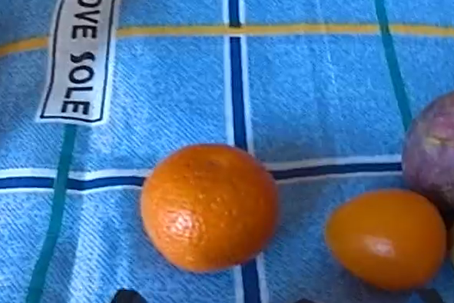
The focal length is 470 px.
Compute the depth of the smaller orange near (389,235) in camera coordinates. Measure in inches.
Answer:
about 5.6 in
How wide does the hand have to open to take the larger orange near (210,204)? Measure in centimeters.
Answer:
about 4.5 cm
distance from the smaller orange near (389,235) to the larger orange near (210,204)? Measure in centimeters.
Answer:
about 5.6 cm
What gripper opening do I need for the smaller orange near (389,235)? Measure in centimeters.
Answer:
about 4.0 cm
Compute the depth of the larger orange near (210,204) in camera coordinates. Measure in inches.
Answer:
about 5.6 in
